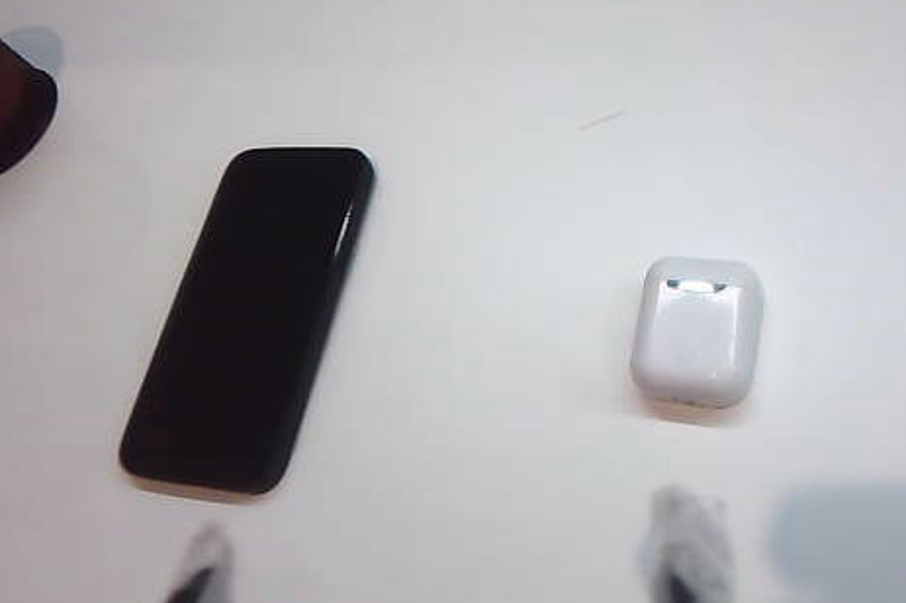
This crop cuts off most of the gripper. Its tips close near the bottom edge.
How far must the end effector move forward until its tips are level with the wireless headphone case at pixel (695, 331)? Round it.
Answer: about 20 cm
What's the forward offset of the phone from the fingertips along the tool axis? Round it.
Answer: about 26 cm
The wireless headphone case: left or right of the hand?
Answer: right
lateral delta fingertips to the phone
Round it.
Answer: left by 12 cm
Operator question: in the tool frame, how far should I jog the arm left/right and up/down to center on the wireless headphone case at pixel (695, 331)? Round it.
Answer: right by 7 cm and down by 12 cm
